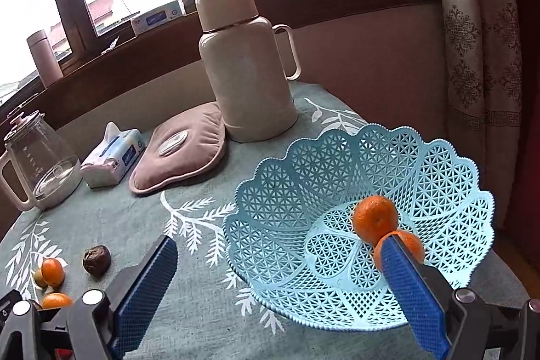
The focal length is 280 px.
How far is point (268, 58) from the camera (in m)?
0.397
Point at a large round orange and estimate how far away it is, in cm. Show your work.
Position in the image: (375, 217)
Edge pixels: (355, 233), (393, 203)
Size in pixels = √((393 − 355)² + (233 − 203)²) = 48 px
Real size ≈ 3.9 cm
Distance from the camera = focal length × real size ÷ size in pixels = 280 × 3.9 ÷ 48 = 22.8 cm
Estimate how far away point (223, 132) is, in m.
0.455
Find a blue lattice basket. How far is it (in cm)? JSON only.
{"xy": [298, 254], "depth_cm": 24.4}
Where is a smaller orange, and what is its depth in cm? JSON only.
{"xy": [55, 300], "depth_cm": 21.6}
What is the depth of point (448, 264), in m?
0.169
